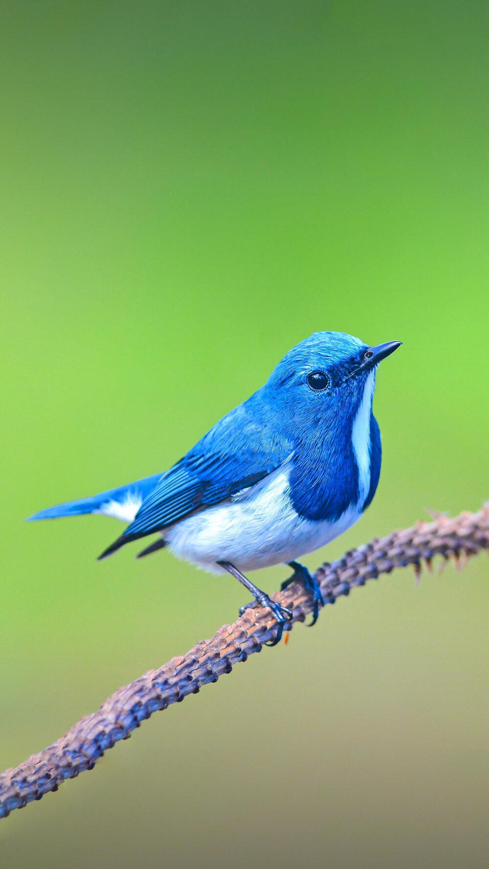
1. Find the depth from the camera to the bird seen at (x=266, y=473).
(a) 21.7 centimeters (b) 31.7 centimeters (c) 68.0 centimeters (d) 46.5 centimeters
b
